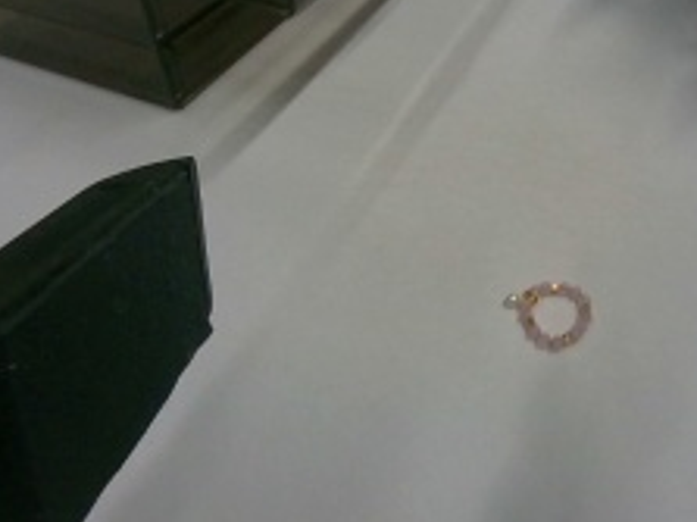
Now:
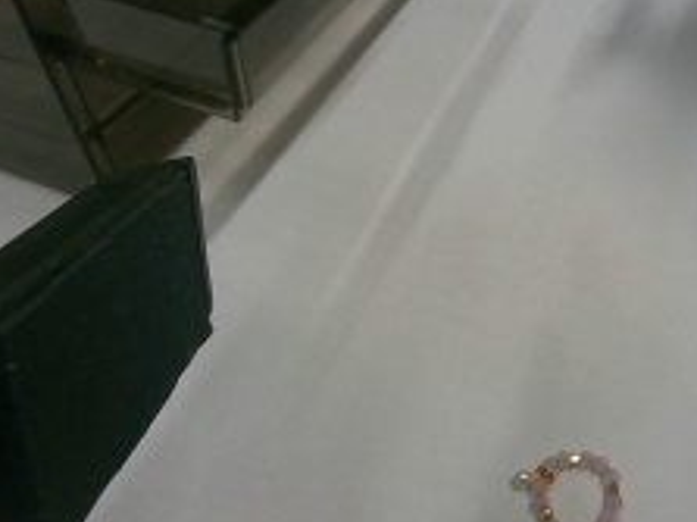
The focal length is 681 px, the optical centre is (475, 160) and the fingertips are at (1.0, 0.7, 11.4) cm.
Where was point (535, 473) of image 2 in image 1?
[523, 296]
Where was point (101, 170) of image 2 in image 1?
[173, 76]
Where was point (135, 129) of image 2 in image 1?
[198, 46]
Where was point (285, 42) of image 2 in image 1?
out of view
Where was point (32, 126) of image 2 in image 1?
[118, 35]
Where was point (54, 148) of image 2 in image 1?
[135, 54]
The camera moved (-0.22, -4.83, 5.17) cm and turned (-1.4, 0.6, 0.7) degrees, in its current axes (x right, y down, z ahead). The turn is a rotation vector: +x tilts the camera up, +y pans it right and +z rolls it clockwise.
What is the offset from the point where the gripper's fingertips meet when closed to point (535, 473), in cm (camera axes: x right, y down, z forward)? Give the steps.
Match in image 1: (523, 296)
Lens distortion: small
Corrected for the turn = (523, 296) rotated by (1.4, -0.6, -0.7) degrees = (517, 278)
Parallax in y = 278 - 473 = -195 px
Pixels from centre = 278 - 160 = 118 px
Depth = (focal length · move down - pixels from centre · move ahead) / parallax = (681 · (-4.83) - 118 · 5.17) / (-195) = (-3289.23 - 610.06) / (-195) = -3899.29 / (-195) = 20.0 cm
Right of the camera = (x - centre x) · depth / focal length = (535 - 475) · 20.0 / 681 = 1.8 cm
Down from the camera = (y - centre y) · depth / focal length = (473 - 160) · 20.0 / 681 = 9.2 cm
From the fingertips = (right, down, depth) - fingertips = (1.8, 9.2, 20.0) - (1.0, 0.7, 11.4) = (0.8, 8.5, 8.6) cm
Would the fingertips close on that exact spot? no
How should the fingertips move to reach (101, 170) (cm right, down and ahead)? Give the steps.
Match in image 1: (173, 76)
Lens distortion: small
Corrected for the turn = (173, 76) rotated by (1.4, -0.6, -0.7) degrees = (162, 62)
Parallax in y = 62 - 170 = -108 px
Pixels from centre = 62 - 160 = -98 px
Depth = (focal length · move down - pixels from centre · move ahead) / parallax = (681 · (-4.83) - (-98) · 5.17) / (-108) = (-3289.23 - (-506.66)) / (-108) = -2782.57 / (-108) = 25.8 cm
Right of the camera = (x - centre x) · depth / focal length = (101 - 475) · 25.8 / 681 = -14.2 cm
Down from the camera = (y - centre y) · depth / focal length = (170 - 160) · 25.8 / 681 = 0.4 cm
From the fingertips = (right, down, depth) - fingertips = (-14.2, 0.4, 25.8) - (1.0, 0.7, 11.4) = (-15.2, -0.3, 14.4) cm
Would the fingertips close on that exact spot? no
